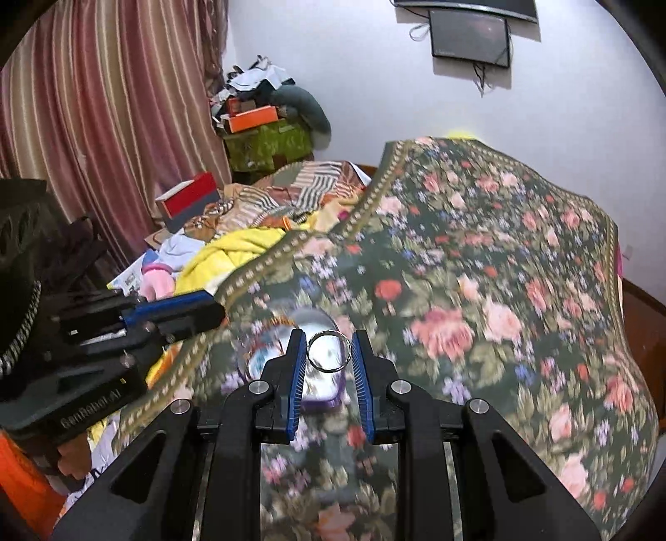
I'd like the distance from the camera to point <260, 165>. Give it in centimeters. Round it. The camera is 145 cm from point <260, 165>.
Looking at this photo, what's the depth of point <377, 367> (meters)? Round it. Its depth is about 0.09 m.
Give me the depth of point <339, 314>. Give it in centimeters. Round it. I'd estimate 28 cm.
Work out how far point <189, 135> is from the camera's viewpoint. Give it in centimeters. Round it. Around 135 cm.
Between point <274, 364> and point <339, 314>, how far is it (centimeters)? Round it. It comes to 19 cm.
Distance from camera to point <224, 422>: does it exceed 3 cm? Yes.
